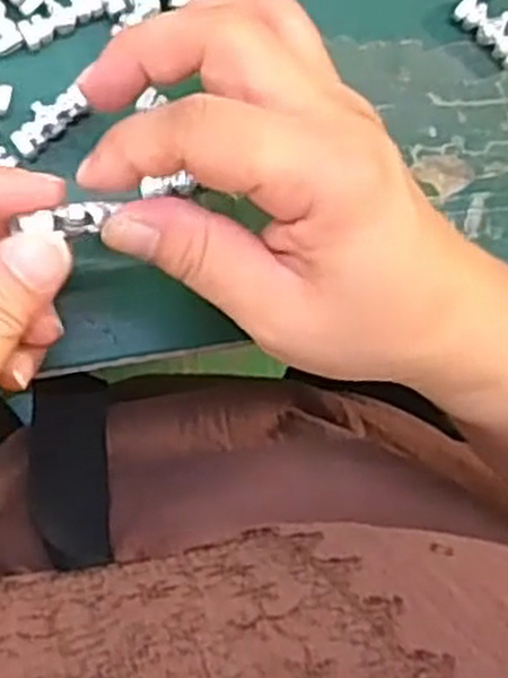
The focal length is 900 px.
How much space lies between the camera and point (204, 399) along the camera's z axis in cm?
39.4

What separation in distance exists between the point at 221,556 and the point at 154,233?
0.089 m

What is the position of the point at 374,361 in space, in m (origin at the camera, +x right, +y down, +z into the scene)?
(0.030, 0.005, 0.242)

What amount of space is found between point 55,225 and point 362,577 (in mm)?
118

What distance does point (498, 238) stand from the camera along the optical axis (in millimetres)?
334

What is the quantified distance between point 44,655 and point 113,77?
148 mm

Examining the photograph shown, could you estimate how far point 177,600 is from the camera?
0.225 m

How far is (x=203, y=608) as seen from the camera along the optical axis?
0.221m

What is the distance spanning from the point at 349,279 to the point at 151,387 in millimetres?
177

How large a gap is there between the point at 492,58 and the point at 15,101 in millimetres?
174

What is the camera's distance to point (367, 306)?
23.3 cm

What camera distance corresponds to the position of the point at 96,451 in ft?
1.090

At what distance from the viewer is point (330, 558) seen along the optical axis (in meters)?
0.244

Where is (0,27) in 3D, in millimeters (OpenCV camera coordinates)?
(-86, -106, 290)

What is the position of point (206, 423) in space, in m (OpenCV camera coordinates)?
(-0.022, 0.035, 0.388)

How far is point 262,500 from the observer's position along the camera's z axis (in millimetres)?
327

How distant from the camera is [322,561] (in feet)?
0.799
